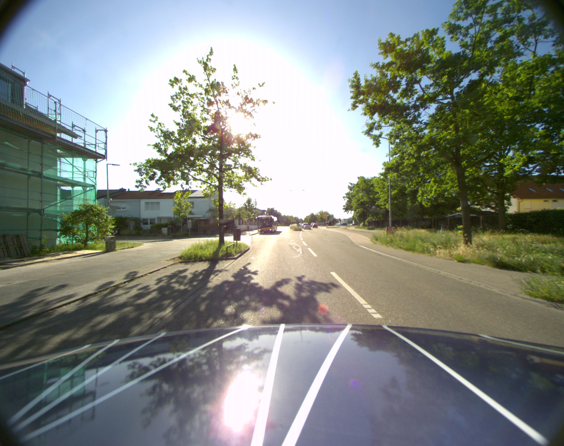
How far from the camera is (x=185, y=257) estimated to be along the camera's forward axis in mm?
8458

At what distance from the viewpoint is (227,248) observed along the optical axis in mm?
9658

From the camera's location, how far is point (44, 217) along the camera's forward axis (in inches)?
426

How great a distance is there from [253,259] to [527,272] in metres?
9.47

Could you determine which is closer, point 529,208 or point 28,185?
point 28,185

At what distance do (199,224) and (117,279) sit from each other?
23705 mm

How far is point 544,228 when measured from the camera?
48.8 feet

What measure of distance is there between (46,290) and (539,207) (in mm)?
60507

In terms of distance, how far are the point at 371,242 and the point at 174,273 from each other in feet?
55.0

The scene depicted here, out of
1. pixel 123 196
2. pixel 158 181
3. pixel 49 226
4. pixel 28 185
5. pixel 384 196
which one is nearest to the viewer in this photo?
pixel 158 181

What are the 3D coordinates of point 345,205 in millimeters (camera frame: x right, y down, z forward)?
(16370, -5105, 51771)

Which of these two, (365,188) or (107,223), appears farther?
(365,188)

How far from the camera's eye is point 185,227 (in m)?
28.3

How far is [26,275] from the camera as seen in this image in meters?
6.20

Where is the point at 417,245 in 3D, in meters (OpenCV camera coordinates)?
(8.17, 1.20, 12.08)

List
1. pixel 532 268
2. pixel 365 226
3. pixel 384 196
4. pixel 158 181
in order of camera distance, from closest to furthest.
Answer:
pixel 532 268
pixel 158 181
pixel 384 196
pixel 365 226

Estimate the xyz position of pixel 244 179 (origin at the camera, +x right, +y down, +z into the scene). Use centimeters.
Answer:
(-244, -288, 1256)

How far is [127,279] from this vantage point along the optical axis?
5.89 m

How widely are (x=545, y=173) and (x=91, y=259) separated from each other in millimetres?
23753

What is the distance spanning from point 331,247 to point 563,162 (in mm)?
12671

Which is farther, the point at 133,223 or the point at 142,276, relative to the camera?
the point at 133,223

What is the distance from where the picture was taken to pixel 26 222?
10837 millimetres

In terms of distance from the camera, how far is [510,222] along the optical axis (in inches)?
665
